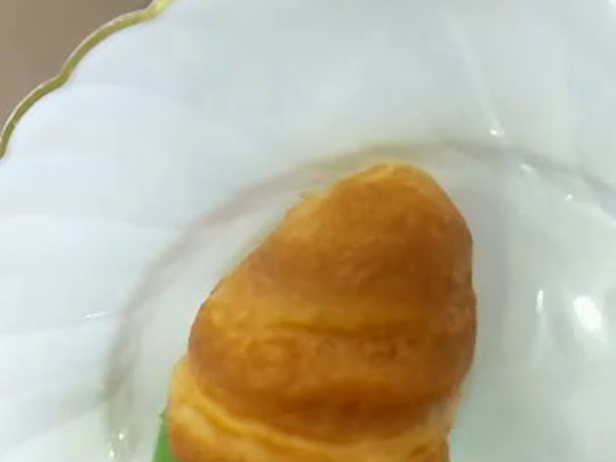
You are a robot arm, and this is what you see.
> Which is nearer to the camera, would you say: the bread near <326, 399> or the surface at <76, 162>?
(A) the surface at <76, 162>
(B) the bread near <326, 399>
(B)
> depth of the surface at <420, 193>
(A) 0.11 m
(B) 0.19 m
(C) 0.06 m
(A)
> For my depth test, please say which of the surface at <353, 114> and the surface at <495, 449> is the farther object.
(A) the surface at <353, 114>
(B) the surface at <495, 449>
(B)
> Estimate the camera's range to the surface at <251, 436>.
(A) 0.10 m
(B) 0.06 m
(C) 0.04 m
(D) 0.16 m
(A)
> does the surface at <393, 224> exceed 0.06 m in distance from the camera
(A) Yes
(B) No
(A)
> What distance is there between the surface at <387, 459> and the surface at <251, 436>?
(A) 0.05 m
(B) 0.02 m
(B)
